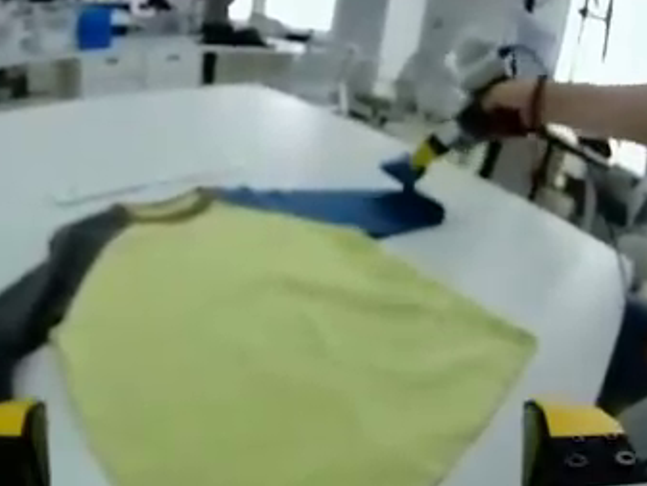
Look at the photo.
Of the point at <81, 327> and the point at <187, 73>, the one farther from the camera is the point at <187, 73>.
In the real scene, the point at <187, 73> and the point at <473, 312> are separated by 249.2 cm, point to point.
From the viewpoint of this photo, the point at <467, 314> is 39.8 cm away.
